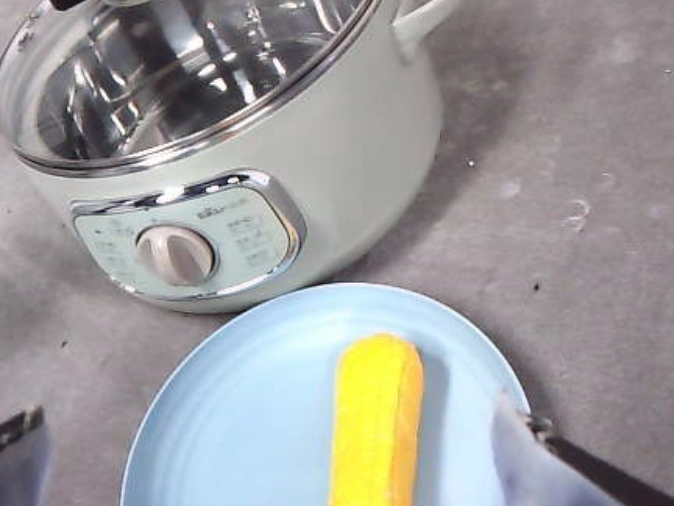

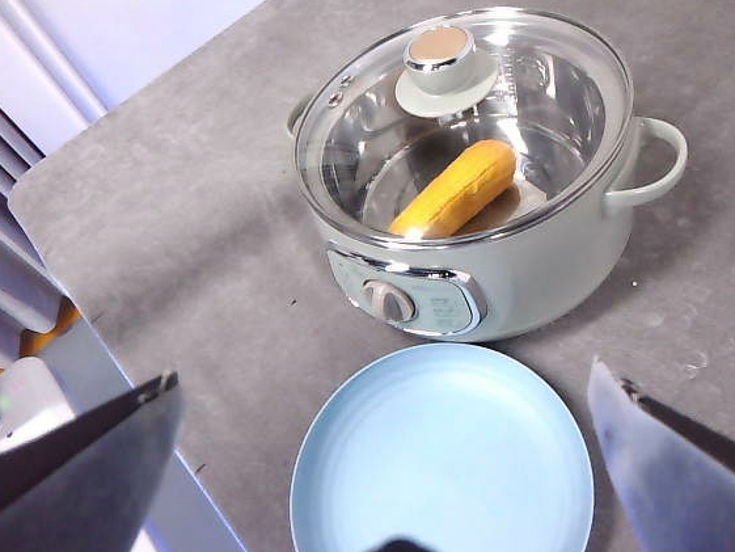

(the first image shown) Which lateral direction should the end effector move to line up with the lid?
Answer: Left.
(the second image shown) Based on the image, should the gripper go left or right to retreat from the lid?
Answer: Left.
